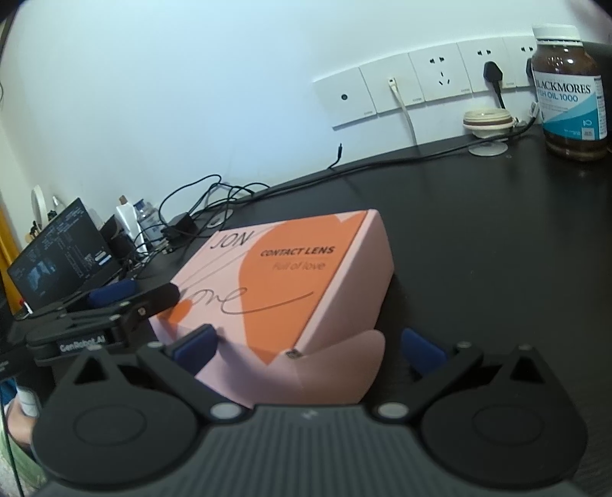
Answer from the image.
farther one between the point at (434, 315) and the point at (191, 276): the point at (191, 276)
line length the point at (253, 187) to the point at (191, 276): 16.2 inches
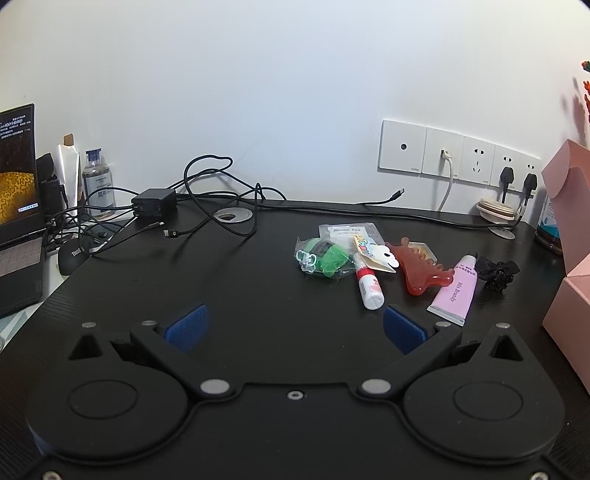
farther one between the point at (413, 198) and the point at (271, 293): the point at (413, 198)
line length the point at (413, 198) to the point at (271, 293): 14.7 inches
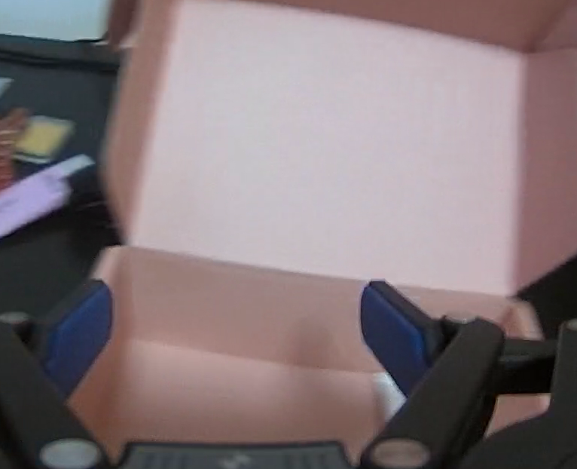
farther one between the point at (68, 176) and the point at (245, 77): the point at (68, 176)
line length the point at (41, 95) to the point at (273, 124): 10.7 inches
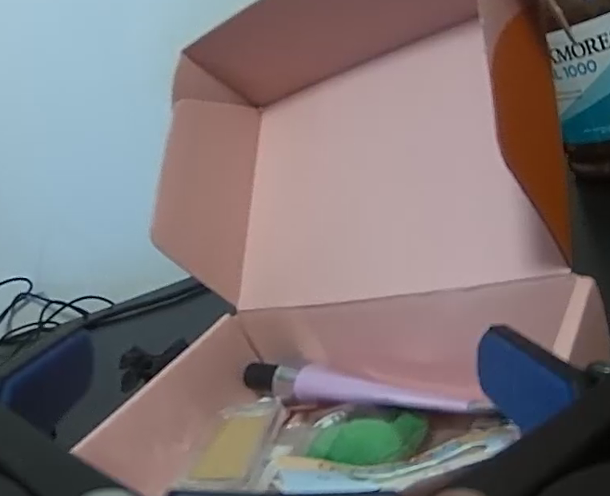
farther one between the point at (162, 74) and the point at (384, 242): the point at (162, 74)
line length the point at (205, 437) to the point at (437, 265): 5.1 inches
